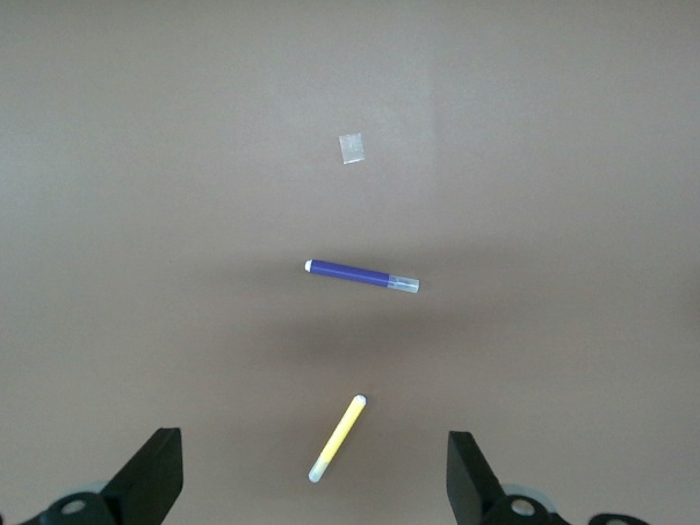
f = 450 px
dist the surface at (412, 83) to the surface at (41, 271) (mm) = 491
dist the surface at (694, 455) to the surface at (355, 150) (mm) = 556
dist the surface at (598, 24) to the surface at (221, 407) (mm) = 607
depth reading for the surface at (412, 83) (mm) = 484
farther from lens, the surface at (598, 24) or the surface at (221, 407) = surface at (221, 407)
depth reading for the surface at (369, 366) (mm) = 547
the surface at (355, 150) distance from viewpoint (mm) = 500
